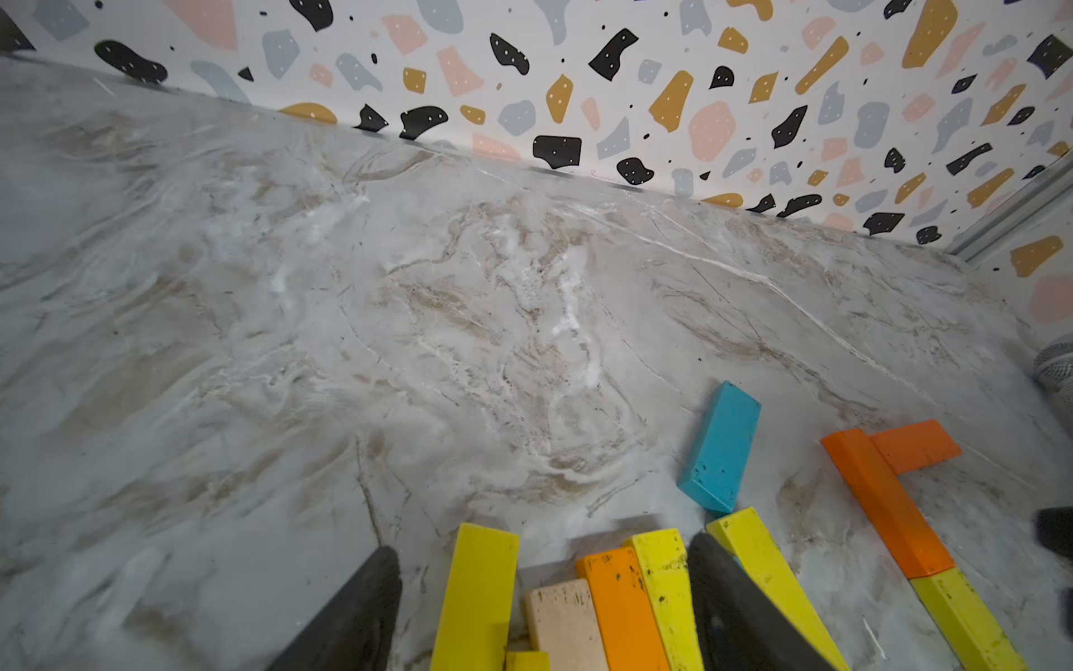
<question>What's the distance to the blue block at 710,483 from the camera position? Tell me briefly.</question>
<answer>I'd say 0.226 meters.</answer>
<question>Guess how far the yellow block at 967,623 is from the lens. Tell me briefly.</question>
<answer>I'd estimate 0.217 meters.</answer>
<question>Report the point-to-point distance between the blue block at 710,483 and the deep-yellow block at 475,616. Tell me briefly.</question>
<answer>approx 0.150 meters</answer>
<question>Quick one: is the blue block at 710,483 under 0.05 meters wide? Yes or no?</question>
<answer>yes</answer>
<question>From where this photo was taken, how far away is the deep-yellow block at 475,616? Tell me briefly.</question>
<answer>Somewhere near 0.161 meters.</answer>
